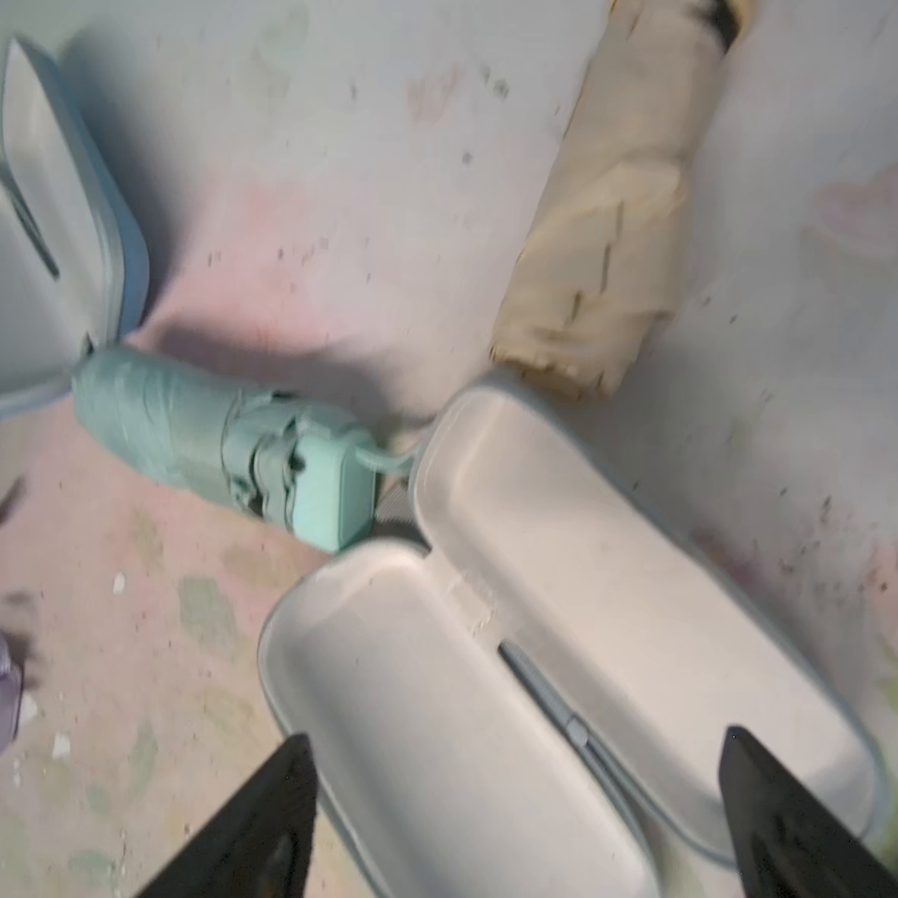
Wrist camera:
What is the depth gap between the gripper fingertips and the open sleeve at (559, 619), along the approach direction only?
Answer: Depth-wise, along the approach, the open sleeve at (559, 619) lies in front of the fingers by 3.9 inches.
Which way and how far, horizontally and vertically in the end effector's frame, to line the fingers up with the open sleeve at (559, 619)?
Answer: In the gripper frame, pointing the fingers straight at the open sleeve at (559, 619) calls for a shift of 0.8 inches right and 2.4 inches down.
